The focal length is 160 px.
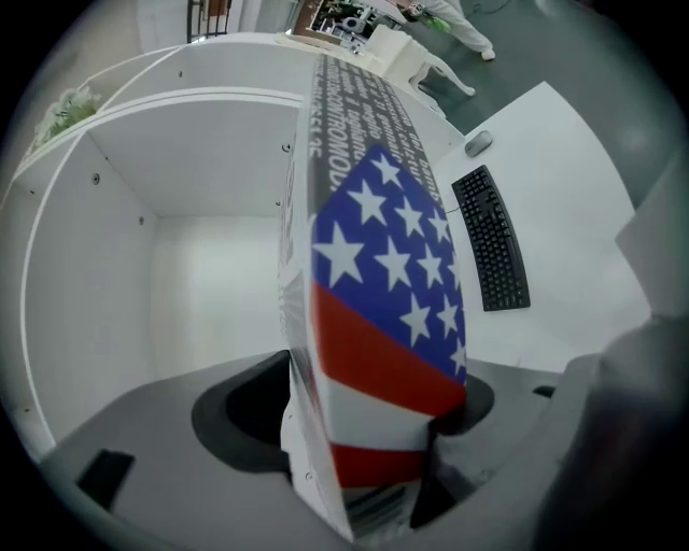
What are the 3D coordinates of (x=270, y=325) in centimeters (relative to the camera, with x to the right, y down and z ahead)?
(-14.1, 9.8, 28.4)

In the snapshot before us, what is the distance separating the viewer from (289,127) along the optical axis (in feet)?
0.45

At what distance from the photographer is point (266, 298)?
0.950ft

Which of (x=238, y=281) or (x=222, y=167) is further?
(x=238, y=281)

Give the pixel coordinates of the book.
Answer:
(377, 281)

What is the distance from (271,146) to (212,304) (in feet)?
0.90

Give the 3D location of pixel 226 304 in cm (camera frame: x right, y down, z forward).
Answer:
(-21.7, 5.5, 25.7)

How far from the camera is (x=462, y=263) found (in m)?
0.46

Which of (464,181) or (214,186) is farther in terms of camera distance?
(464,181)

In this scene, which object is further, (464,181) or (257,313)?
(464,181)

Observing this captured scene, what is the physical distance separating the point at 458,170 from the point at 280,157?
1.890 feet

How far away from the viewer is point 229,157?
0.16m

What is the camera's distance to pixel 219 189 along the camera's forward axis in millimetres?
206

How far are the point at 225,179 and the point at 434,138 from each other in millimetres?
600

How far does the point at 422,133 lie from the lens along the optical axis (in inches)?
15.40

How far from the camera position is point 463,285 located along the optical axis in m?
0.46

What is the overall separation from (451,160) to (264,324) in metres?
0.75

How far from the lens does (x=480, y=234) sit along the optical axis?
387 mm
